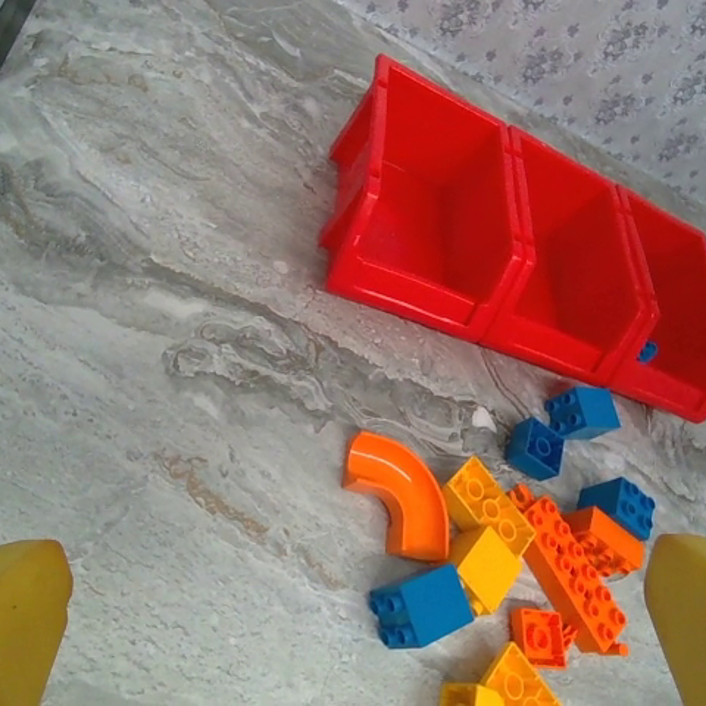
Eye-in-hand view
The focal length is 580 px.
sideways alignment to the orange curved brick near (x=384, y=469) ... right: 0.7 in
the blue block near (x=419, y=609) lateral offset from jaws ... right: 1.4 in
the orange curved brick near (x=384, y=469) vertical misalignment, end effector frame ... down: 5.4 in
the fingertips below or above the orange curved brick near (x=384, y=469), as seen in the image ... below
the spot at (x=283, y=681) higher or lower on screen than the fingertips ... lower
